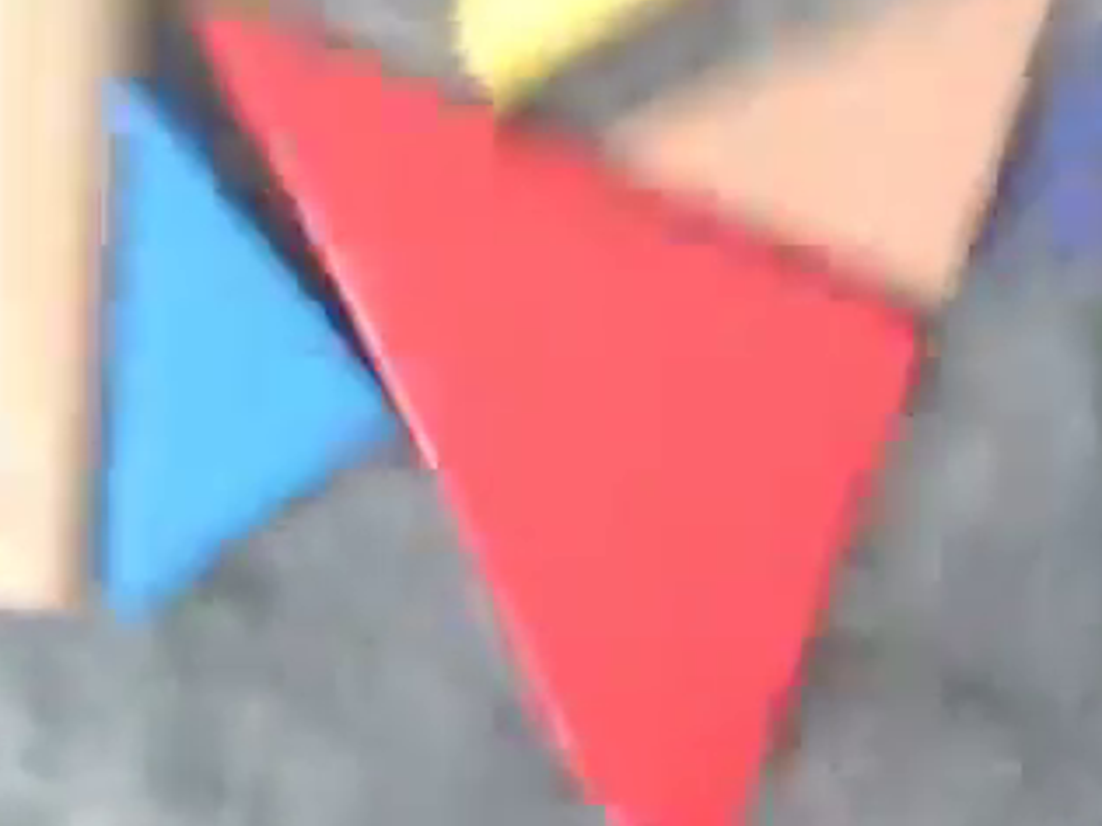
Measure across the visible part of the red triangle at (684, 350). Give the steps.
Actual size ≈ 4.3 cm
Edge pixels: (443, 475), (829, 277)
Size in the image = √((829 - 443)² + (475 - 277)²) = 434 px
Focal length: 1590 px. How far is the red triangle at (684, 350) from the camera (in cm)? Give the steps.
Depth = focal length · actual size / size in the image = 1590 · 4.3 / 434 = 15.8 cm
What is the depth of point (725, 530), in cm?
16.2
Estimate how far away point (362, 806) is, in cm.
17.6
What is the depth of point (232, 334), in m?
0.153
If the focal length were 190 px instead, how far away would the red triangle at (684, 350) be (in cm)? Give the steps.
Depth = focal length · actual size / size in the image = 190 · 4.3 / 434 = 1.9 cm
